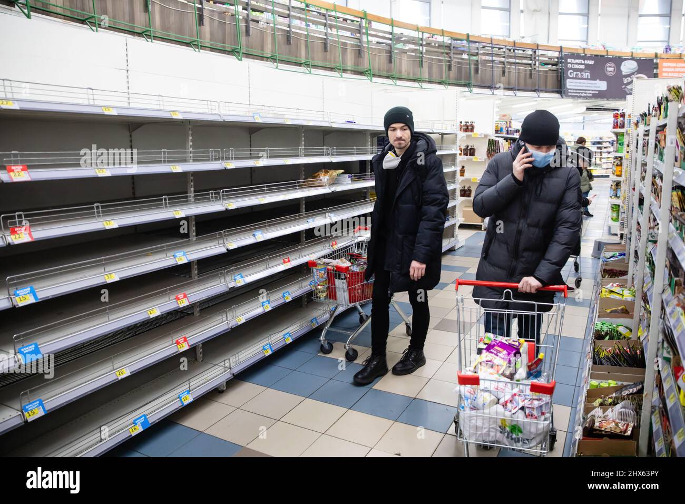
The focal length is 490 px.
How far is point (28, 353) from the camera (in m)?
2.246
